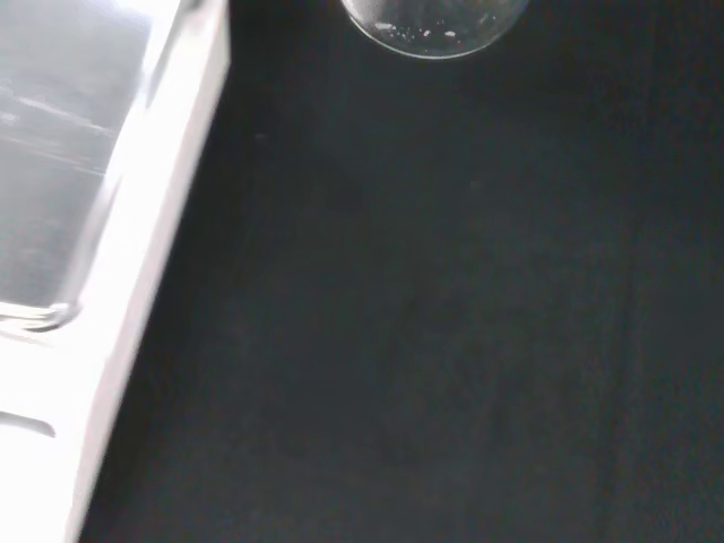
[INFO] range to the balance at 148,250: 249 mm
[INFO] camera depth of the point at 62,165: 230 mm
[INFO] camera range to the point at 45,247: 221 mm
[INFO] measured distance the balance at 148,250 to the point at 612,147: 245 mm
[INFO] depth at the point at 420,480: 296 mm
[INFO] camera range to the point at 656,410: 329 mm
